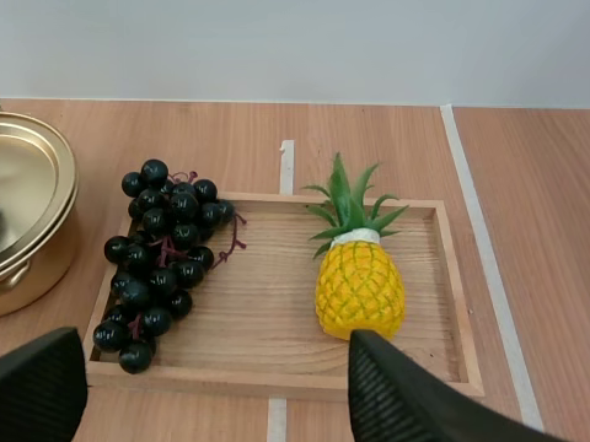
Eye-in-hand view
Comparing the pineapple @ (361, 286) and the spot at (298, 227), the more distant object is the spot at (298, 227).
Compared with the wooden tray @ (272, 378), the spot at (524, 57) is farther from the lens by 157 millimeters.
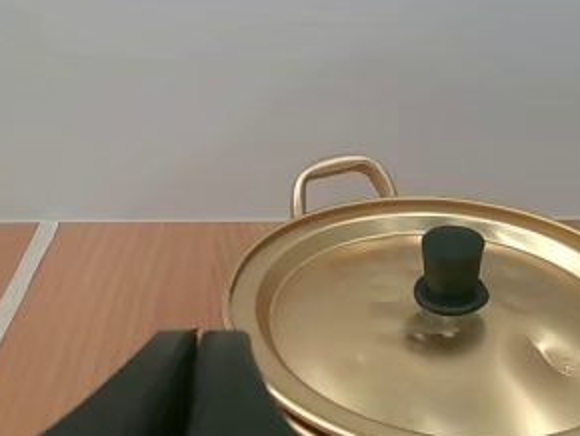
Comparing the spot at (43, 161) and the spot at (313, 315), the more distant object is the spot at (43, 161).
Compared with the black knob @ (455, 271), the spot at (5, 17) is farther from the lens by 161 millimeters.
